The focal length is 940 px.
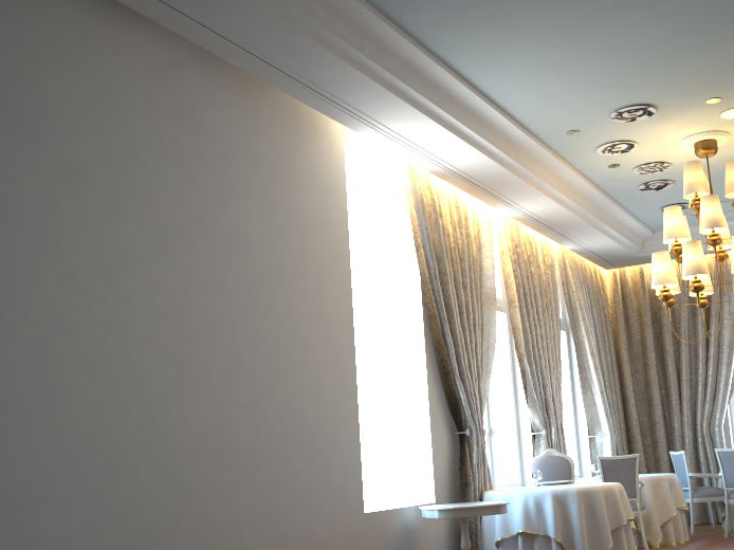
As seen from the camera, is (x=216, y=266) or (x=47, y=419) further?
(x=216, y=266)

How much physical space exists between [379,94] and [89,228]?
2.79 m

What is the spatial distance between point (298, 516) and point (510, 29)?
4006 millimetres

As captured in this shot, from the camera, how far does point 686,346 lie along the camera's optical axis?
14172 mm

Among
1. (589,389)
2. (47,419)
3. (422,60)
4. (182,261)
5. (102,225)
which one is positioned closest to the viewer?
(47,419)

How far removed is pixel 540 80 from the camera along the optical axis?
8062 mm

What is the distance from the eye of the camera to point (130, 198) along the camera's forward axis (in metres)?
6.04

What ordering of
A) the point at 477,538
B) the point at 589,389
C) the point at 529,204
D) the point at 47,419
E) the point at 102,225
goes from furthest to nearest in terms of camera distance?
the point at 589,389, the point at 529,204, the point at 477,538, the point at 102,225, the point at 47,419

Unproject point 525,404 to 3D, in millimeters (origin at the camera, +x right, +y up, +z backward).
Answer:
(1995, -1634, -11703)

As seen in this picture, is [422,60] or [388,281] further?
[388,281]

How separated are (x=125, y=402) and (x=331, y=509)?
238cm

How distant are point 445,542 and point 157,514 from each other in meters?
4.09

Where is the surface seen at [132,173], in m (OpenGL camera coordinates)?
(-1.49, 0.64, -6.09)

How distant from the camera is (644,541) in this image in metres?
10.3

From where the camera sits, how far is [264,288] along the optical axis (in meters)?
7.15

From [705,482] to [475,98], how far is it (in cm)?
745

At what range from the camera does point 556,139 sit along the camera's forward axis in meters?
9.54

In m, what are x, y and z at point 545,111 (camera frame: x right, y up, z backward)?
(1.67, 1.53, -8.78)

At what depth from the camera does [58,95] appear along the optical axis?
5.65 m

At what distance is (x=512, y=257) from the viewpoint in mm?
11631

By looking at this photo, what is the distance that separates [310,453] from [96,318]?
7.72ft

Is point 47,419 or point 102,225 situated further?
point 102,225

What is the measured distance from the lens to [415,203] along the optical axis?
31.5 ft
